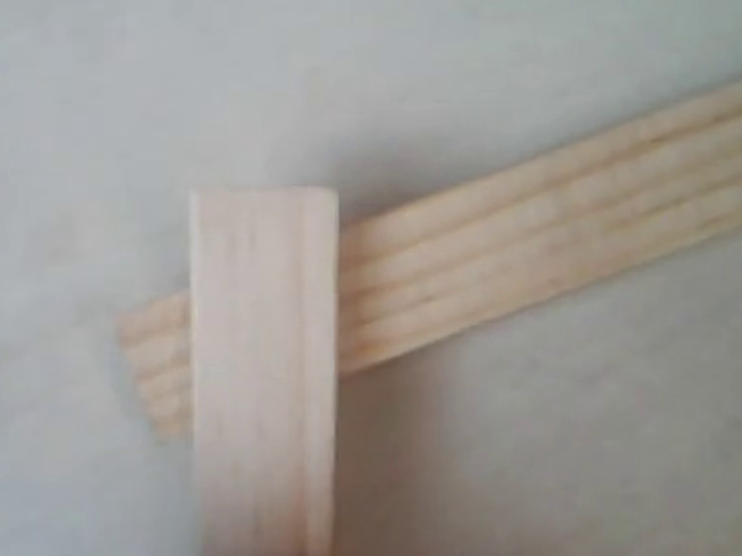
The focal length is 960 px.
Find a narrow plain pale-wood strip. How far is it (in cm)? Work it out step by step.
Pixel: (466, 255)
Opposite edges: (590, 140), (637, 265)
Size in the image = √((637 - 590)² + (265 - 140)²) = 134 px
Physical size ≈ 1.8 cm
Distance from the camera = focal length · physical size / size in the image = 960 · 1.8 / 134 = 12.9 cm
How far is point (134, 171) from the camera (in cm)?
13.8
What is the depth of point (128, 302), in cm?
13.6
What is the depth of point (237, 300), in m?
0.110
